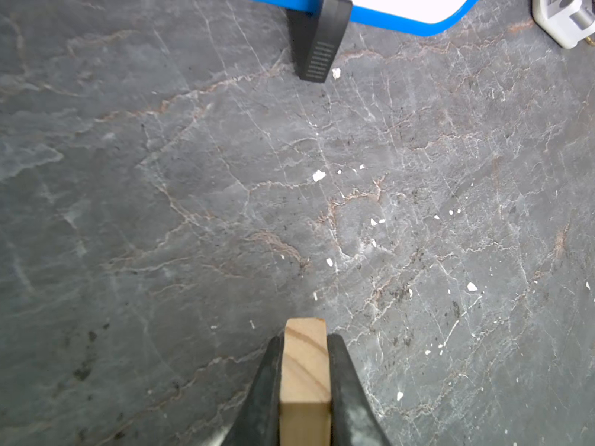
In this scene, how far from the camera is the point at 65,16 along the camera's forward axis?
8.2 centimetres

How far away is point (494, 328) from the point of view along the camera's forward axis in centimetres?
16.0

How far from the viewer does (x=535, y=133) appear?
0.191 m

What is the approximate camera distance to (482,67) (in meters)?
0.168

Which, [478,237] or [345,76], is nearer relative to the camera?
[345,76]

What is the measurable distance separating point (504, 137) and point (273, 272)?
0.629 feet

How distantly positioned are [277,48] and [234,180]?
60mm

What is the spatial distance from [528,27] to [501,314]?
221mm

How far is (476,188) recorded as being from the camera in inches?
6.27

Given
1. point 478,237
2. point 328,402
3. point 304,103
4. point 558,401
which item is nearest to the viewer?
point 328,402

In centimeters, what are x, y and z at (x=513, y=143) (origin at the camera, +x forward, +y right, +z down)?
(17.9, 16.3, -5.6)

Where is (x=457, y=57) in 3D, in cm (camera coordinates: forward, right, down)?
(15.8, 10.6, -10.3)

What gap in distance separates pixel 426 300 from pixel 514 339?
0.089 m

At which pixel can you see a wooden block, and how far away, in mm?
(304, 371), 74 mm

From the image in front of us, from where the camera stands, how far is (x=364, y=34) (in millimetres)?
128

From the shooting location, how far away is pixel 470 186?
15.7 centimetres

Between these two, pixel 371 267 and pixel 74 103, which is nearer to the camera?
pixel 74 103

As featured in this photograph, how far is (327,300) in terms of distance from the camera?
11.4 centimetres
